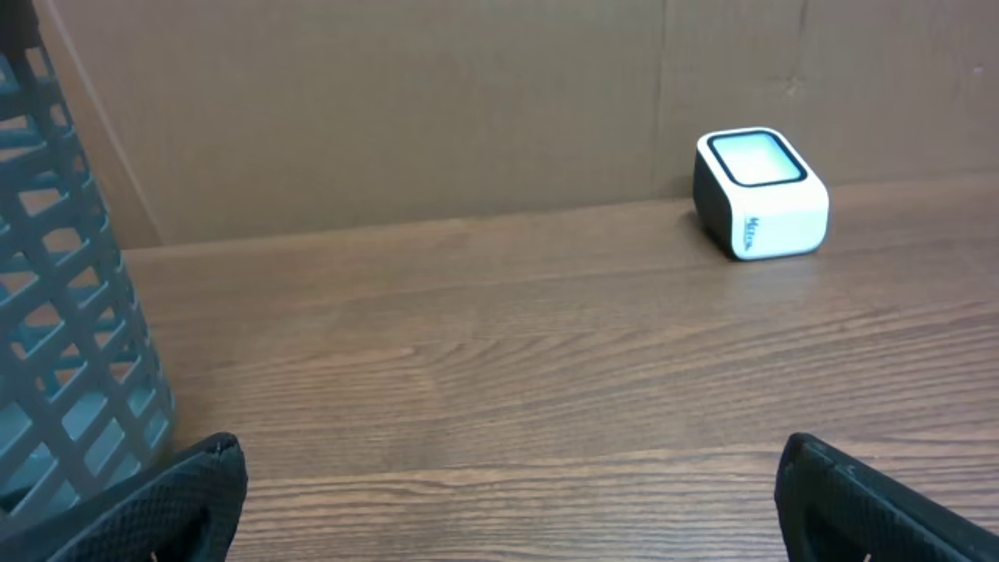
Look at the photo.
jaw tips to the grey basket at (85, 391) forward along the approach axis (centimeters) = 11.3
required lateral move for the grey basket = left
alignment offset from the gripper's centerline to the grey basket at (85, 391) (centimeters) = left 19.1, down 7.3
